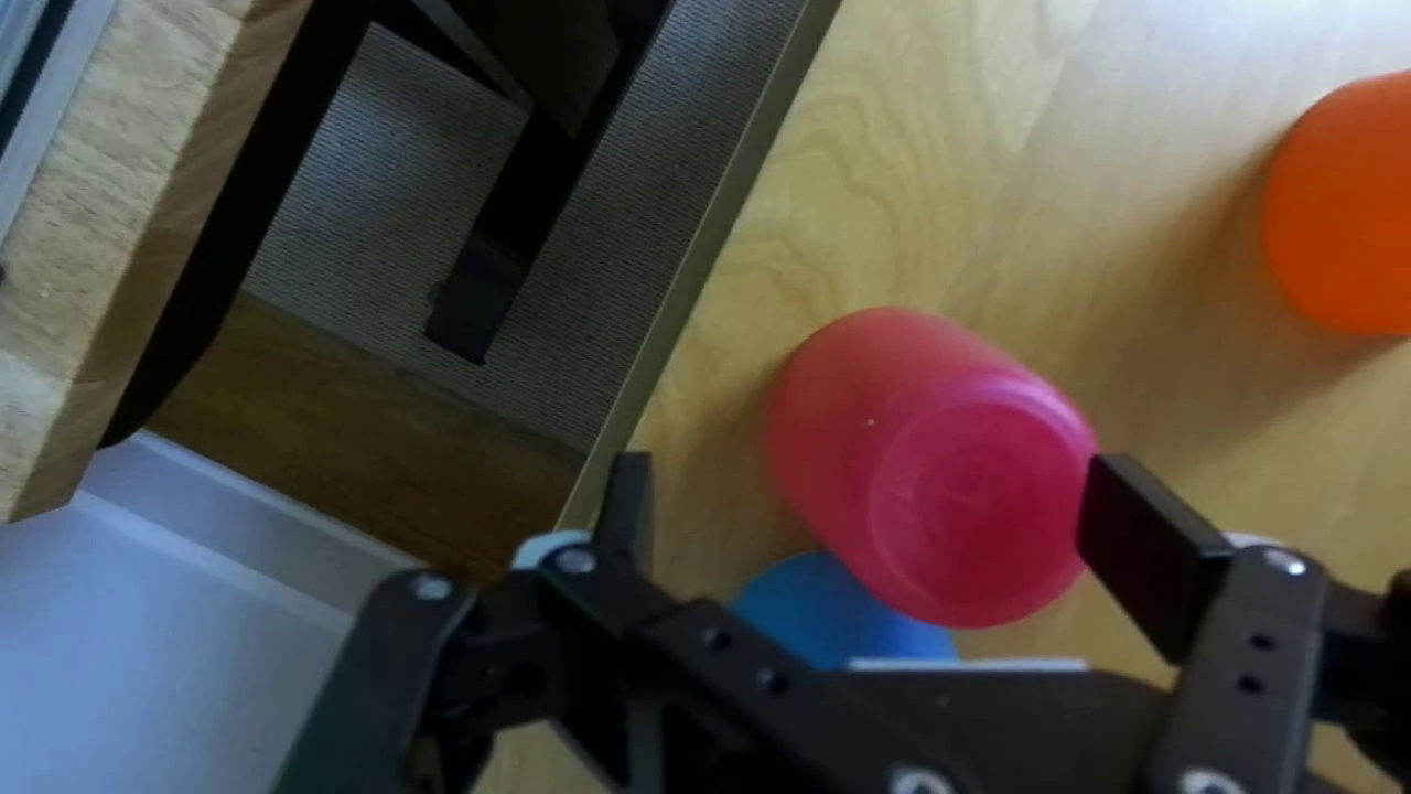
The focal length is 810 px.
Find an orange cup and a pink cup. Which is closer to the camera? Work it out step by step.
Orange cup: pixel (1350, 211), depth: about 20.9 cm
Pink cup: pixel (981, 496), depth: about 16.2 cm
Compare the depths: 16.2 < 20.9
Closer to the camera: pink cup
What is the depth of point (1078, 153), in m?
0.23
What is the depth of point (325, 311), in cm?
101.5
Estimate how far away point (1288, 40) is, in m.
0.23
